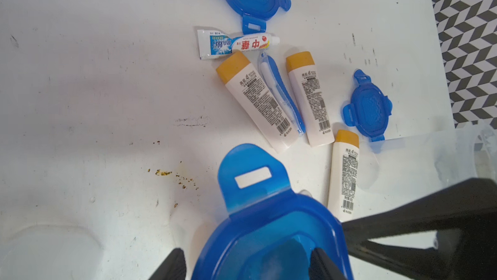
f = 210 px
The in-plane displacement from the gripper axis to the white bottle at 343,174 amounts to 14.2 centimeters to the right and 8.4 centimeters down.
